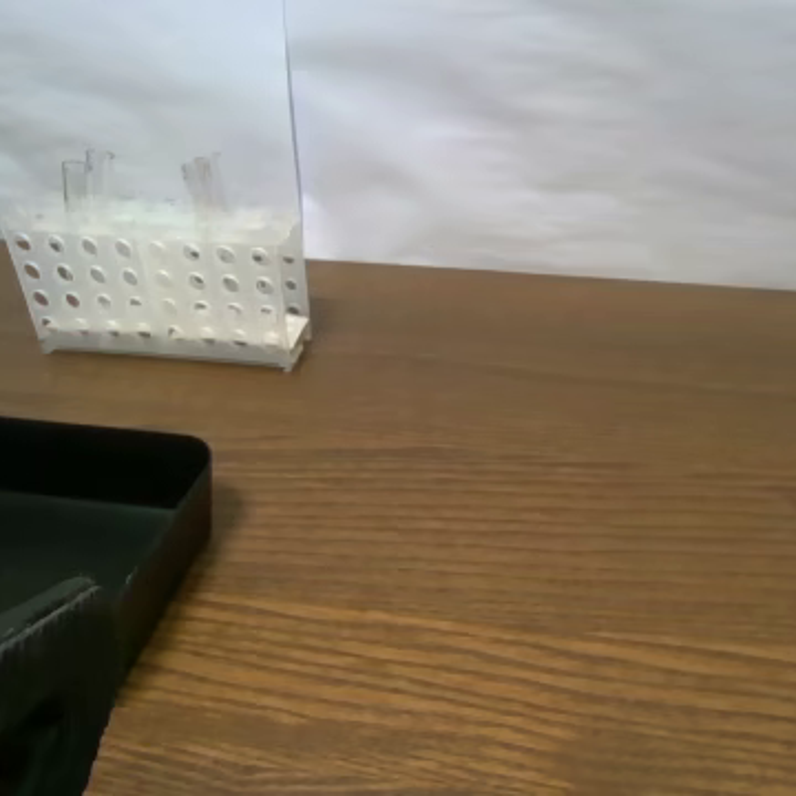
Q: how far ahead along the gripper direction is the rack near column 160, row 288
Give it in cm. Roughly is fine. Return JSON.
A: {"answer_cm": 36}
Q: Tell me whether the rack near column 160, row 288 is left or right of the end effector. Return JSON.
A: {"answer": "left"}
